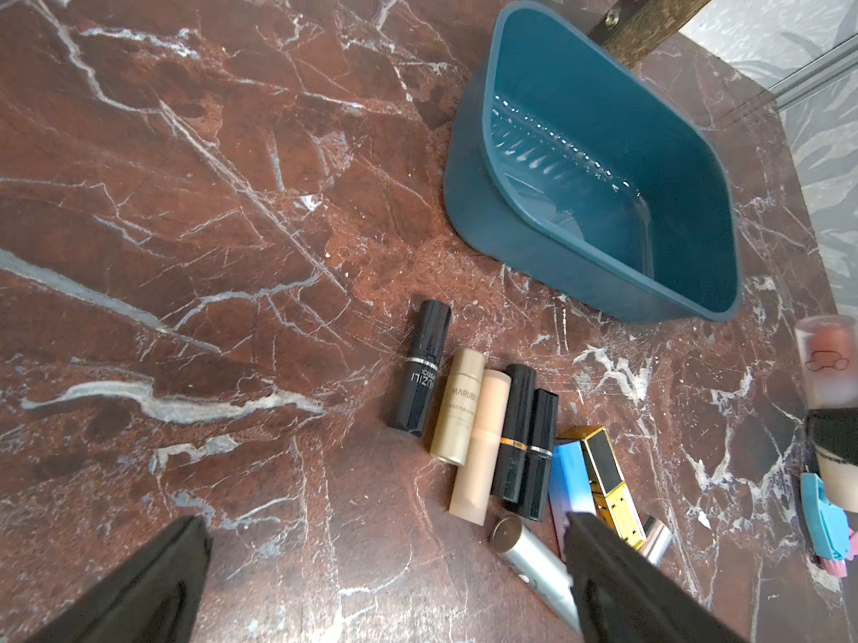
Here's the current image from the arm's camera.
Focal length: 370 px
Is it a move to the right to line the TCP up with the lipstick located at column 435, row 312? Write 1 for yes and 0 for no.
1
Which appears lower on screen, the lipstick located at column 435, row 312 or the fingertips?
The fingertips.
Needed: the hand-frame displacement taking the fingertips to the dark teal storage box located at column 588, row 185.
Right: 18.7 cm, up: 4.3 cm, forward: 29.0 cm.
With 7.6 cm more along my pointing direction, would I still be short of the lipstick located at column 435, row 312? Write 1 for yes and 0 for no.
1
